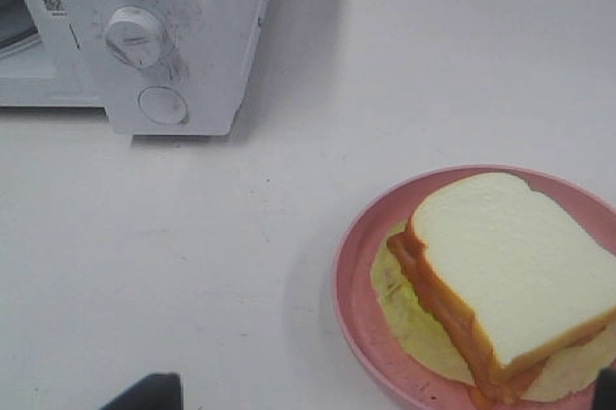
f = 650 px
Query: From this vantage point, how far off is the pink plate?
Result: Its depth is about 38.2 cm.
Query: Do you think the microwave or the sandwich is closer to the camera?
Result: It's the sandwich.
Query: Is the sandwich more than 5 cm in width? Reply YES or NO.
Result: YES
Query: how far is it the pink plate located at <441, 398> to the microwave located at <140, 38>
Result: My estimate is 30.6 cm.
